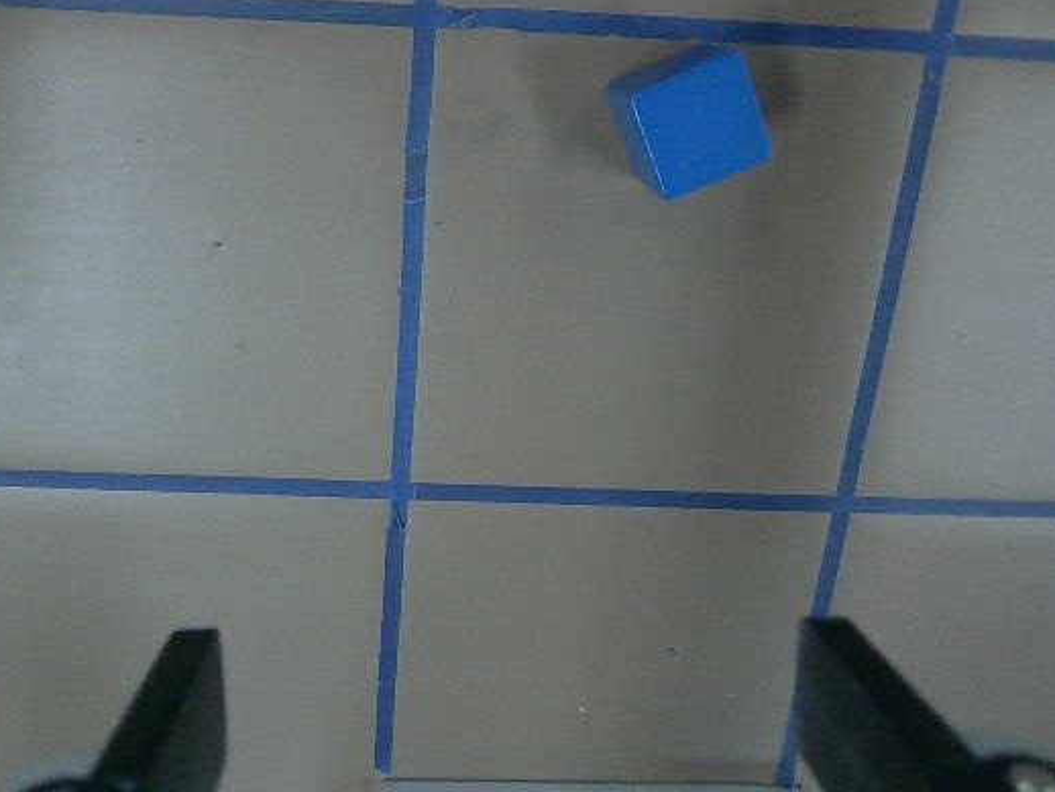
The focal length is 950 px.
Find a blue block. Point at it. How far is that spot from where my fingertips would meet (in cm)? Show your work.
Where the fingertips would meet: at (503, 644), depth ≈ 16.0 cm
Blue block: at (689, 119), depth ≈ 38.9 cm
Ahead = object depth - fingertip depth = 38.9 - 16.0 = 22.9 cm
Right of the fingertips ≈ 9.3 cm
Down from the fingertips ≈ -13.3 cm
Distance = sqrt(ahead^2 + right^2 + down^2) = sqrt(22.9^2 + 9.3^2 + (-13.3)^2) = 28.1 cm
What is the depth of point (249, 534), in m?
0.501
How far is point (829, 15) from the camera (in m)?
0.428
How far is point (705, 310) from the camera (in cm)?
46.9
